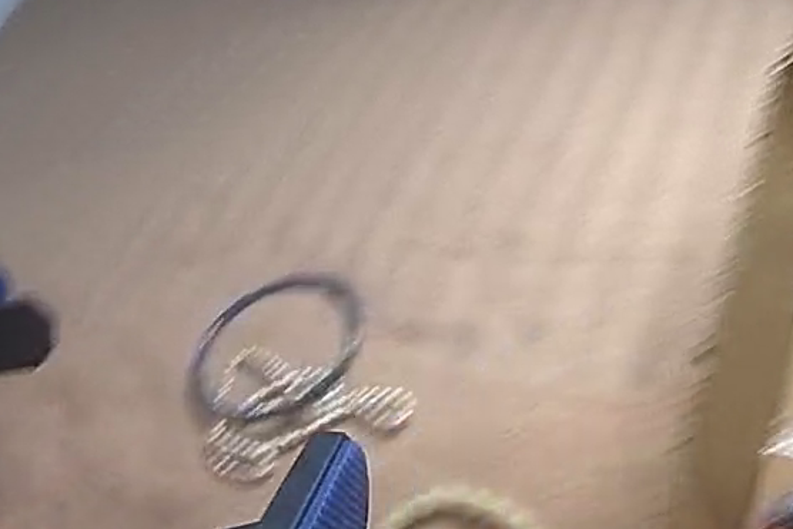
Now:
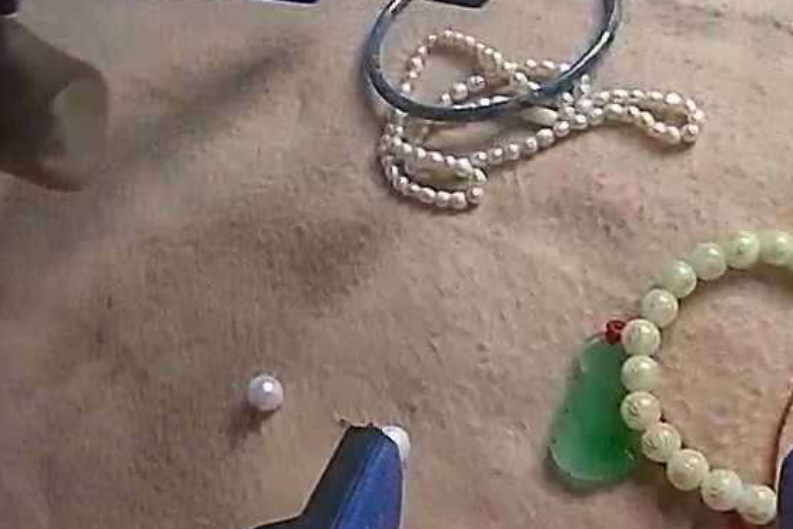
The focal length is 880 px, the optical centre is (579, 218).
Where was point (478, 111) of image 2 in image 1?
[269, 411]
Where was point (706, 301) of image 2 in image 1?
out of view
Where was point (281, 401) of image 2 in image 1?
out of view
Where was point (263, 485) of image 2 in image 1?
out of view
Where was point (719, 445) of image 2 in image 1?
out of view
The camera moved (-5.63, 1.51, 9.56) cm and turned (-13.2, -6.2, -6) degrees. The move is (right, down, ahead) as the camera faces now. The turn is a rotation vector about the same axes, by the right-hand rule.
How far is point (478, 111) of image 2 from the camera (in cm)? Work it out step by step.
In image 1: (269, 411)
Lens distortion: too large to triangulate
Estimated depth ≈ 21.4 cm
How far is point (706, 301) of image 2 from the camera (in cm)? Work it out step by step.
In image 1: out of view, so can't triangulate
Estimated depth ≈ 18.2 cm
